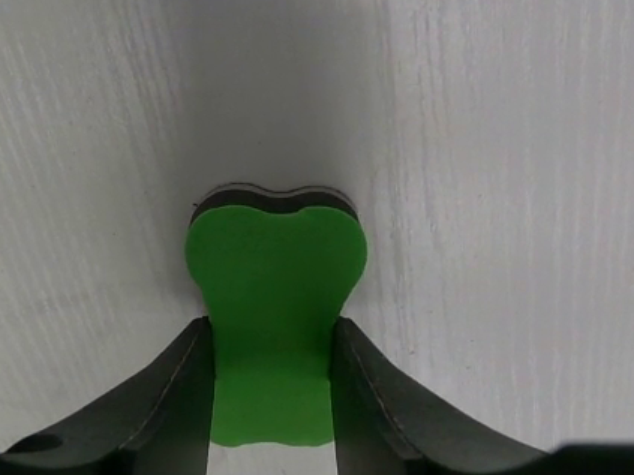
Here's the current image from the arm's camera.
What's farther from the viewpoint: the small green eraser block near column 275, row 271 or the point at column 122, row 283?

the point at column 122, row 283

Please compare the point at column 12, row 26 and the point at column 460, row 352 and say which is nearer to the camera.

the point at column 12, row 26

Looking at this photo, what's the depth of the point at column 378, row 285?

about 159 millimetres

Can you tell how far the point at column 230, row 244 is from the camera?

about 130 millimetres

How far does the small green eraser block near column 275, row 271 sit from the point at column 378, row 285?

about 37 millimetres

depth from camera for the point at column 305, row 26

about 129 millimetres

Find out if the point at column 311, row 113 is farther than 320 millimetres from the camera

no

